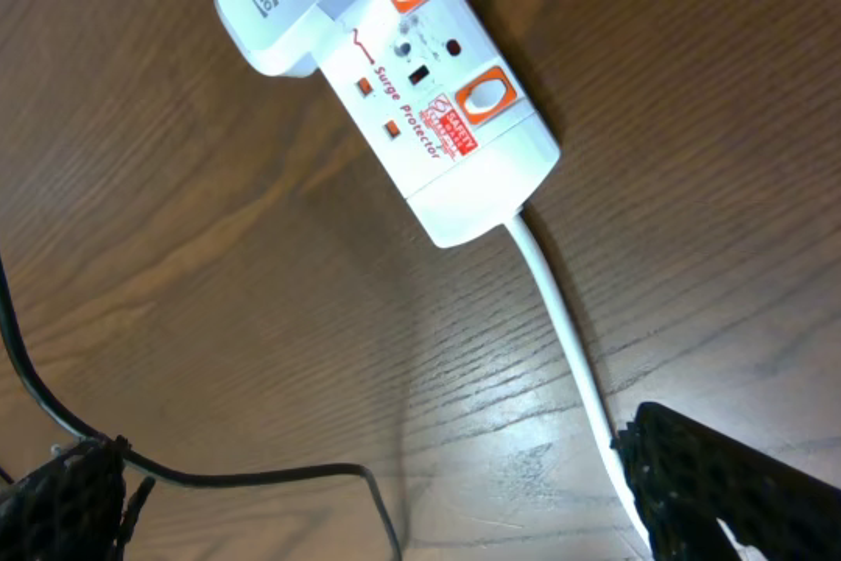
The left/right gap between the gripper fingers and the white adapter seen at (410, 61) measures 2.2 cm to the right.
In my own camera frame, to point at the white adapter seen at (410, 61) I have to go up.
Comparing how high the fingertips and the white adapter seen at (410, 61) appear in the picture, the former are lower.
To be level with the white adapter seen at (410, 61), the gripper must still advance 16.0 cm.
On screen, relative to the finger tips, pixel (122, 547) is lower.
